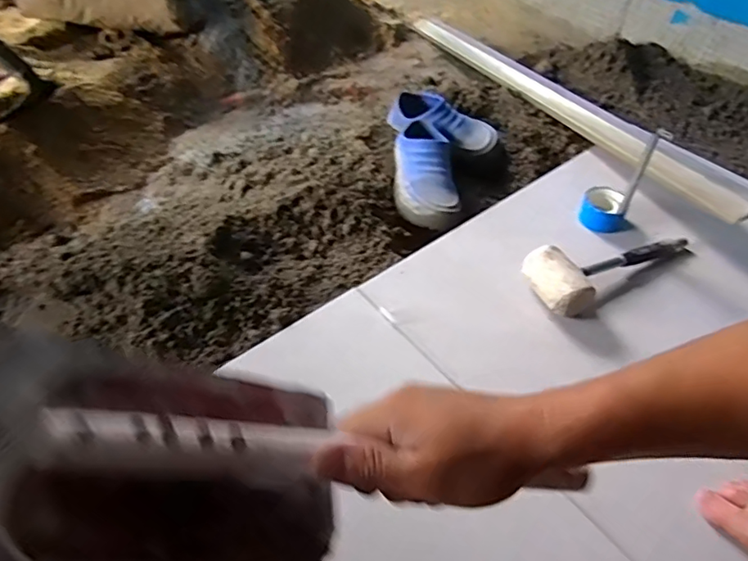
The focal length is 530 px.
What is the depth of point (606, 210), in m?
0.919
